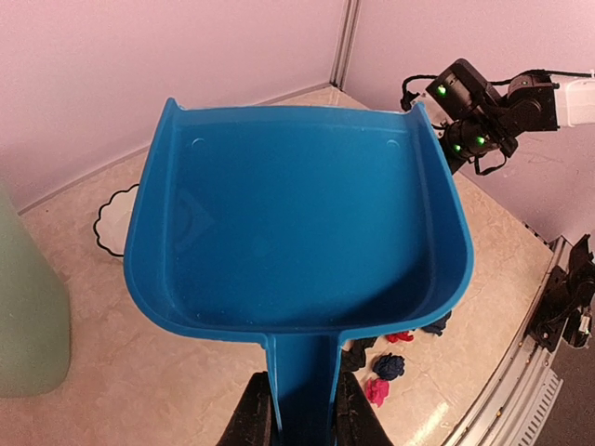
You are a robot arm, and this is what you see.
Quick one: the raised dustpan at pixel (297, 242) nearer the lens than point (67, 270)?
yes
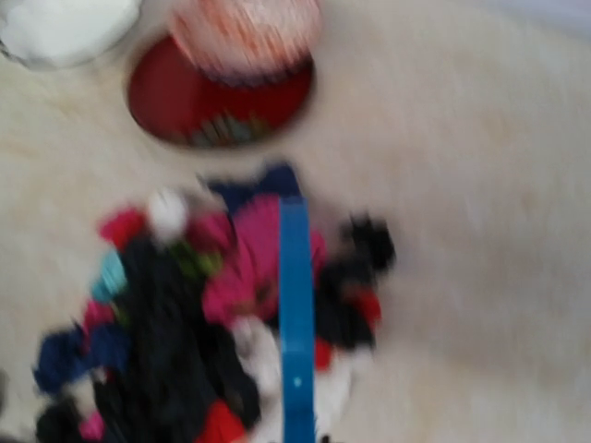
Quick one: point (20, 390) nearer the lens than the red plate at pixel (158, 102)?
yes
